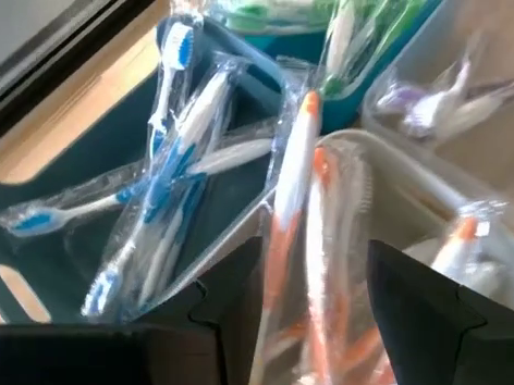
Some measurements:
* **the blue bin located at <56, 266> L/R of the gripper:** left
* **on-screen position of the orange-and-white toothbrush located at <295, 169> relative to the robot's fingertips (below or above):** above
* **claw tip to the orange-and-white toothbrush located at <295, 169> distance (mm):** 77
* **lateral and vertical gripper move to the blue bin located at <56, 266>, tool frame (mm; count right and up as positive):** (-154, -61)
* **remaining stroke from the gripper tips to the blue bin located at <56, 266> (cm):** 9.6
